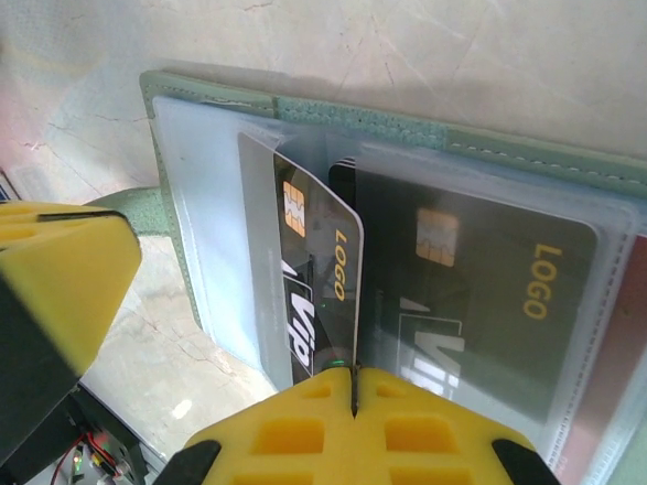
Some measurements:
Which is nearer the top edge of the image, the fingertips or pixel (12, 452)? the fingertips
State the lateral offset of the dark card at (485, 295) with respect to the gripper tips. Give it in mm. right 27
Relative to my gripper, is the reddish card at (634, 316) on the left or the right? right
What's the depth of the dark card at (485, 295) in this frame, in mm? 89
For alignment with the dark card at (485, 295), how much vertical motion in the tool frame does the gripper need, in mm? up 21
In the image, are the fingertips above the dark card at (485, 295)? no
